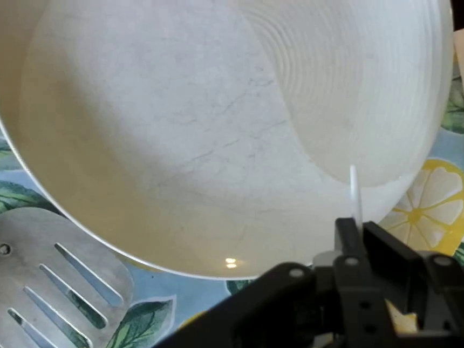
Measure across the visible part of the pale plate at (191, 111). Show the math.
Real size ≈ 20.7 cm
Opposite edges: (8, 138), (434, 138)
Apparent size = 434 - 8 = 426 px
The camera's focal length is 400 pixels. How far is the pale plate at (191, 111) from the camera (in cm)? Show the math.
Depth = focal length · real size / apparent size = 400 · 20.7 / 426 = 19.4 cm
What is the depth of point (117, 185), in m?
0.20
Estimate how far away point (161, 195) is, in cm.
21.3
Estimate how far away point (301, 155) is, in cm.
22.6
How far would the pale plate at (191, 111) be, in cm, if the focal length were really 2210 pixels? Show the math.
Depth = focal length · real size / apparent size = 2210 · 20.7 / 426 = 107.4 cm
